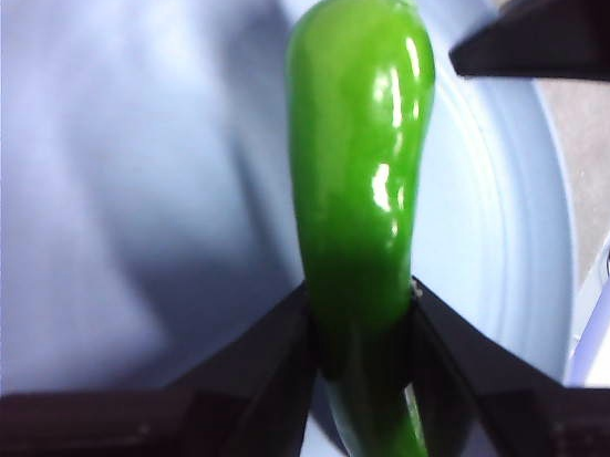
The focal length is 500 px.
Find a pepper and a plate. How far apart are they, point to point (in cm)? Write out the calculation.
Pepper: pixel (360, 170), depth ≈ 9.7 cm
Plate: pixel (134, 170), depth ≈ 13.9 cm
Difference across the image ≈ 6.2 cm
Depth difference = 13.9 - 9.7 = 4.2 cm
Straight-line distance = √(difference across the image² + depth difference²) = √(6.2² + 4.2²) = 7.5 cm
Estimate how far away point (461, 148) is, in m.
0.20
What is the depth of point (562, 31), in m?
0.13
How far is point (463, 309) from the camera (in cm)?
18.8
